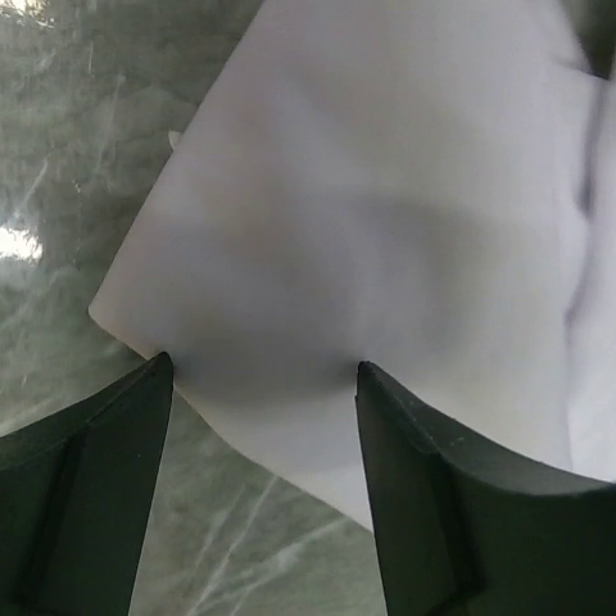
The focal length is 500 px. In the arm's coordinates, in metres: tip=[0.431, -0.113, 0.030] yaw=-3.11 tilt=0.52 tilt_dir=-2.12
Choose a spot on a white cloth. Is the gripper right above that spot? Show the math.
White cloth: at (368, 193)
Spot straight below the gripper: (257, 359)
Offset right in the picture ≈ 0.032 m
Offset up in the picture ≈ 0.050 m
Picture right, in the arm's axes = (cos(yaw), sin(yaw)) = (cos(-3.11), sin(-3.11)) = (-1.000, -0.032)
Picture up, in the arm's axes = (-sin(yaw), cos(yaw)) = (0.032, -1.000)
Move = offset right · picture right + offset up · picture up = 0.032 · (-1.000, -0.032) + 0.050 · (0.032, -1.000) = (-0.030, -0.051) m
Goal = tip + move = (0.431, -0.113) + (-0.030, -0.051) = (0.401, -0.164) m
Length of the move = √((-0.030)² + (-0.051)²) = 0.059 m
Lined up (within 0.02 m)? 0.059 ≥ 0.02, so no
